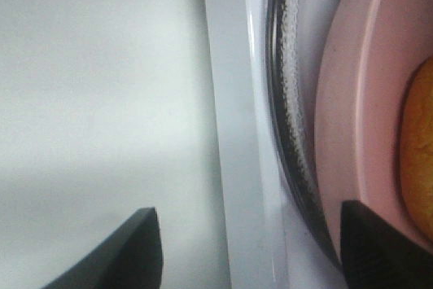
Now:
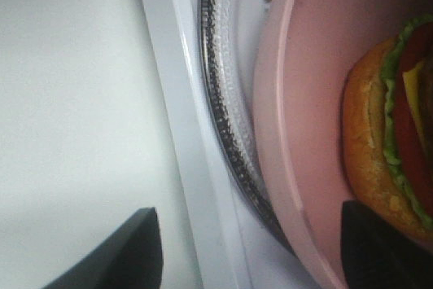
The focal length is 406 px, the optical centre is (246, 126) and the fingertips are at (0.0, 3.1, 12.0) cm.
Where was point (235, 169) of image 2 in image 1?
[288, 164]
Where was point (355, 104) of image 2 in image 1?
[423, 109]
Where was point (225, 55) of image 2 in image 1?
[291, 37]
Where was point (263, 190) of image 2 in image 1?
[313, 192]
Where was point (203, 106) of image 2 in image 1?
[261, 91]
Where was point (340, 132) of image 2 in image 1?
[397, 138]
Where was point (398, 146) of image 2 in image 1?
out of view
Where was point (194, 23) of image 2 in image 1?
out of view
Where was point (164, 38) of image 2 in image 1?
[223, 16]
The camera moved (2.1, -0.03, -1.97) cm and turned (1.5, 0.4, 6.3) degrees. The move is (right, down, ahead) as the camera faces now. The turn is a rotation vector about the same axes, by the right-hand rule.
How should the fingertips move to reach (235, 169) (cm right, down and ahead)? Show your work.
Match in image 1: (288, 164)
Lens distortion: small
Corrected for the turn = (288, 164) rotated by (-1.5, -0.4, -6.3) degrees = (290, 170)
Shift in x = 290 - 235 = 55 px
Pixels from centre = 290 - 246 = 44 px
Depth = (focal length * move right - pixels from centre * move ahead) / shift = (406 * 2.1 - 44 * (-1.97)) / 55 = (852.6 - (-86.68)) / 55 = 939.28 / 55 = 17.1 cm
Right of the camera = (x - centre x) * depth / focal length = (235 - 246) * 17.1 / 406 = -0.5 cm
Down from the camera = (y - centre y) * depth / focal length = (169 - 126) * 17.1 / 406 = 1.8 cm
Offset = (right, down, depth) - fingertips = (-0.5, 1.8, 17.1) - (0.0, 3.1, 12.0) = (-0.5, -1.3, 5.1) cm
Would closing now pinch that exact spot? no
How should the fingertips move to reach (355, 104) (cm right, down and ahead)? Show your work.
Match in image 1: (423, 109)
Lens distortion: small
Corrected for the turn = (423, 109) rotated by (-1.5, -0.4, -6.3) degrees = (417, 101)
Shift in x = 417 - 355 = 62 px
Pixels from centre = 417 - 246 = 171 px
Depth = (focal length * move right - pixels from centre * move ahead) / shift = (406 * 2.1 - 171 * (-1.97)) / 62 = (852.6 - (-336.87)) / 62 = 1189.47 / 62 = 19.2 cm
Right of the camera = (x - centre x) * depth / focal length = (355 - 246) * 19.2 / 406 = 5.2 cm
Down from the camera = (y - centre y) * depth / focal length = (104 - 126) * 19.2 / 406 = -1.0 cm
Offset = (right, down, depth) - fingertips = (5.2, -1.0, 19.2) - (0.0, 3.1, 12.0) = (5.2, -4.1, 7.2) cm
Would closing now pinch that exact spot? no
